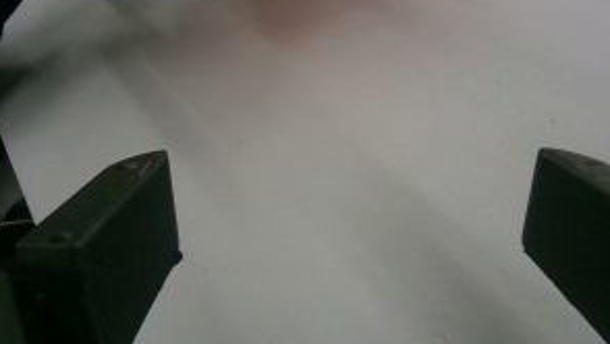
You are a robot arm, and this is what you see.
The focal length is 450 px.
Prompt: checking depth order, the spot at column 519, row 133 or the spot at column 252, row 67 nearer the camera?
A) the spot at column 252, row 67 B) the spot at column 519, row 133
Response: B)

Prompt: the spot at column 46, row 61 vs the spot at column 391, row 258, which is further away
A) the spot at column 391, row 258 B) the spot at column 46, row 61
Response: B)

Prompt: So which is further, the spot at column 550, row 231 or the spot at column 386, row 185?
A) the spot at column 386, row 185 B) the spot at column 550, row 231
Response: A)

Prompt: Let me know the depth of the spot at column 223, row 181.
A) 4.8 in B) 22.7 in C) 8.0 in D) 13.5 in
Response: C)

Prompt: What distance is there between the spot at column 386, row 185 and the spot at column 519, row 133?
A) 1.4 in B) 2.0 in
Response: B)

